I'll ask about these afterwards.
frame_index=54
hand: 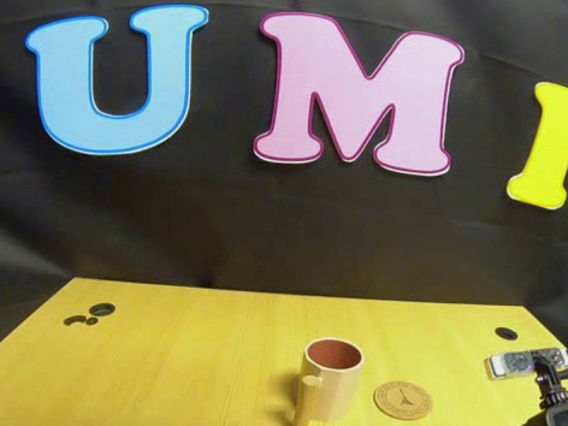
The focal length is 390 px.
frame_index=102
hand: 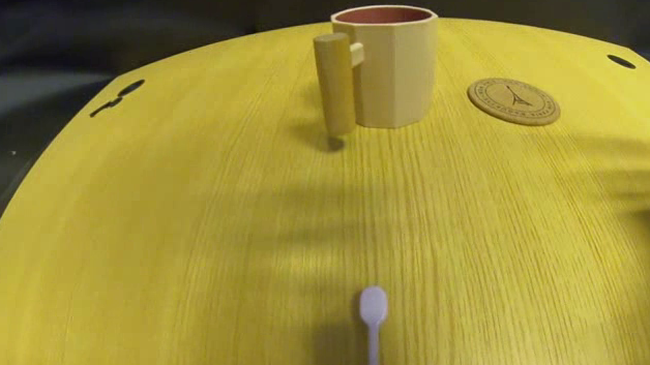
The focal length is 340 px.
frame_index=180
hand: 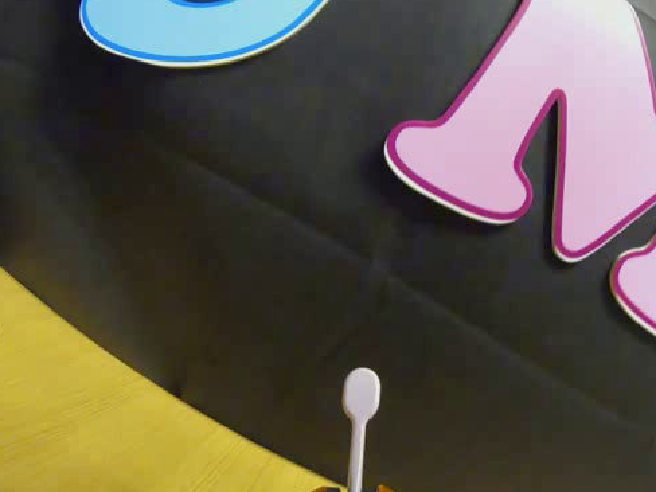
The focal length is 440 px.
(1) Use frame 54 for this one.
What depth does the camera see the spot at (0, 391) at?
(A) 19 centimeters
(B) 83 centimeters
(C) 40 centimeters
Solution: (C) 40 centimeters
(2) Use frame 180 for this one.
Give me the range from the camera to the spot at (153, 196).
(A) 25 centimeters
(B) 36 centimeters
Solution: (B) 36 centimeters
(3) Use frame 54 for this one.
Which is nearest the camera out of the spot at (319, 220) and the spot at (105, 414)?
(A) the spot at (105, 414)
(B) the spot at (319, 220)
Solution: (A) the spot at (105, 414)
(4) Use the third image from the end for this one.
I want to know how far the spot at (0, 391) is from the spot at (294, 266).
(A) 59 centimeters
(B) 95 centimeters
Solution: (A) 59 centimeters
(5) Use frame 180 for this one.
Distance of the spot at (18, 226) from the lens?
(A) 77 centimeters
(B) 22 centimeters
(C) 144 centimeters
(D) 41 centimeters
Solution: (D) 41 centimeters
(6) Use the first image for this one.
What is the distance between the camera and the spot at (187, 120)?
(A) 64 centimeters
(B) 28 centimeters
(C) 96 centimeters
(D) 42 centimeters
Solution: (A) 64 centimeters
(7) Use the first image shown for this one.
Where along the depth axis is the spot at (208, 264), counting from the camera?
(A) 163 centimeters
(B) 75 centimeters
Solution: (B) 75 centimeters
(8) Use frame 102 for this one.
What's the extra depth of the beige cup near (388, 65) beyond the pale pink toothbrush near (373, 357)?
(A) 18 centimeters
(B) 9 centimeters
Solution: (B) 9 centimeters
